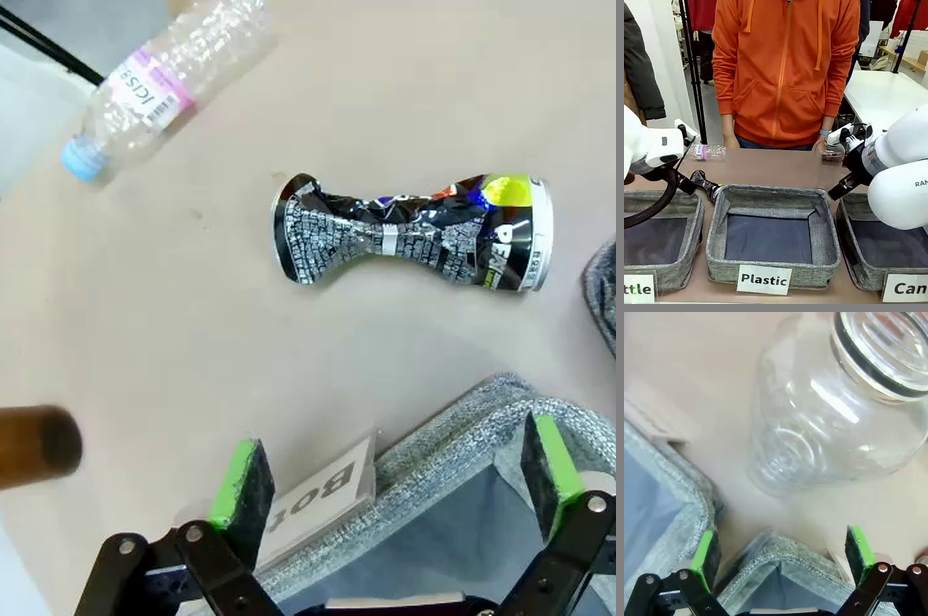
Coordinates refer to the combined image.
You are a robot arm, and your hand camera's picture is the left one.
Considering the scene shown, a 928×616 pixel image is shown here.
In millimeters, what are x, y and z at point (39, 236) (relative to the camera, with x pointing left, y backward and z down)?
(217, -333, -58)

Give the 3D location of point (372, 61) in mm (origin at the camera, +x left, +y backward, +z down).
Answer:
(-41, -268, -158)

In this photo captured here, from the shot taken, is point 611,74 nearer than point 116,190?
Yes

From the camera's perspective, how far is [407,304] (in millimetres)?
245

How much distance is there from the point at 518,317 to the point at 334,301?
0.328 feet

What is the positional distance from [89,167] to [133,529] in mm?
249

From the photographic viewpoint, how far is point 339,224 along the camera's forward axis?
7.98 inches

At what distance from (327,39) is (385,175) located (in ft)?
0.370

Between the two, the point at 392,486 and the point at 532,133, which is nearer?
the point at 392,486

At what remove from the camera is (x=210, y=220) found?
0.286 metres

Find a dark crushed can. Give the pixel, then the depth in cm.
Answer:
[416, 233], 19.8 cm

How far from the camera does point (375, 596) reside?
8.66 inches

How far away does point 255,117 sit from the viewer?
286mm

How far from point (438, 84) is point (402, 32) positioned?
0.049m

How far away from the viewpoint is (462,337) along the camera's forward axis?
234 millimetres

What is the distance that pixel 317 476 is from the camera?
0.781 feet

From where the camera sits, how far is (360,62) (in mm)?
270

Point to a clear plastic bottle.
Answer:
(165, 84)
